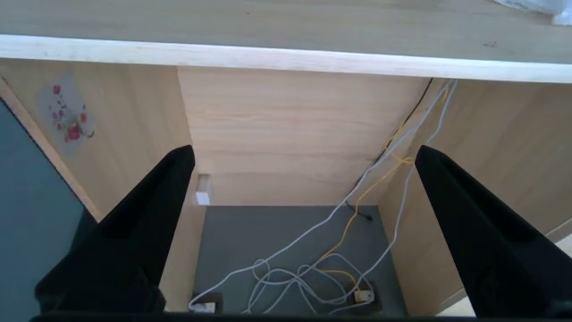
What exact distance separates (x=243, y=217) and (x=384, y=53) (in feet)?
3.45

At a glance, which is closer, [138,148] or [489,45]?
[489,45]

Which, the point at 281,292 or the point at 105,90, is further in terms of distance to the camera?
the point at 281,292

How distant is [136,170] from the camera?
523 mm

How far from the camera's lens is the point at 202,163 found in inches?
40.39

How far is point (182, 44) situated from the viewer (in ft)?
0.67

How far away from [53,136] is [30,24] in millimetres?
151

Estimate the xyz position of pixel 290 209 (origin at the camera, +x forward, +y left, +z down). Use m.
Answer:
(1.234, -0.014, 0.179)

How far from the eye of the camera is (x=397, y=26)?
270 mm

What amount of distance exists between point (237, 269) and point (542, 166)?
915 mm

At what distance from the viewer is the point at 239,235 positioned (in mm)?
1152

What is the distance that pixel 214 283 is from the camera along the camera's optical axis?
1.04 meters

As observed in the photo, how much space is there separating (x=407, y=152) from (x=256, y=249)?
2.130ft

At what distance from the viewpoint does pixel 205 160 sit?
1.02m

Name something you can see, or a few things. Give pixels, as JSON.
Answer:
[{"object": "cables", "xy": [314, 268]}]

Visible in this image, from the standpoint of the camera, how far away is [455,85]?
79.7 centimetres

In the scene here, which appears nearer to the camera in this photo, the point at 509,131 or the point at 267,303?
the point at 509,131

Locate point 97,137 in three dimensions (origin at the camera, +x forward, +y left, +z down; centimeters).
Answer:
(41.2, 26.2, -4.1)
